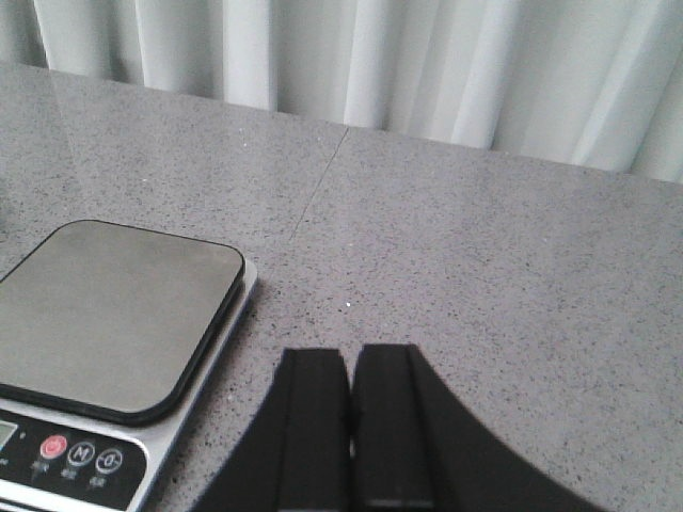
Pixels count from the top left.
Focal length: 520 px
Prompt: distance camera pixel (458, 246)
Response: Maybe 0.454 m.

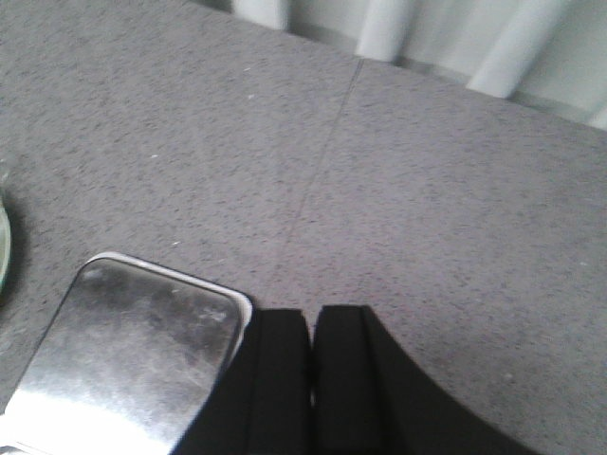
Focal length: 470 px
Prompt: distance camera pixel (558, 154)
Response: Maybe 0.490 m.

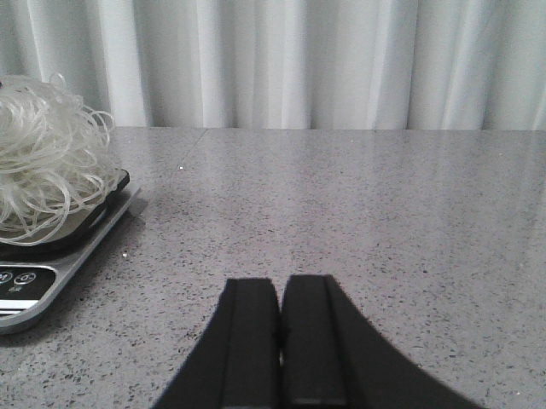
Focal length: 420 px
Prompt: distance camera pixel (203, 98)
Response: Maybe 0.690 m.

